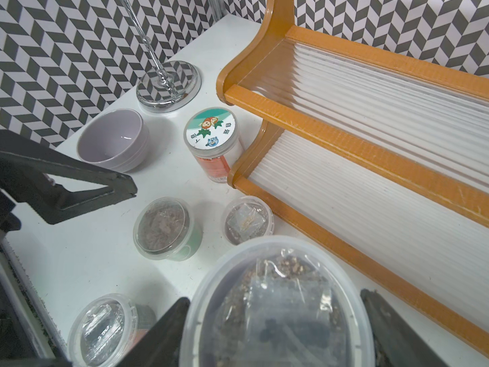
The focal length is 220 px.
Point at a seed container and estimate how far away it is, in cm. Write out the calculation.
Location: (278, 306)
Edges: (191, 301), (362, 301)
Size in the image = 362 - 191 = 171 px
True size ≈ 6.3 cm
Depth = focal length × true size / size in the image = 220 × 6.3 / 171 = 8.1 cm
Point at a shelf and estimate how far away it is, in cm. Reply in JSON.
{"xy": [379, 159], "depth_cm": 19.4}
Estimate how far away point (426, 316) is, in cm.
26.0
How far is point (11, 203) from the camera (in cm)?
15.1
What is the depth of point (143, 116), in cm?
49.4
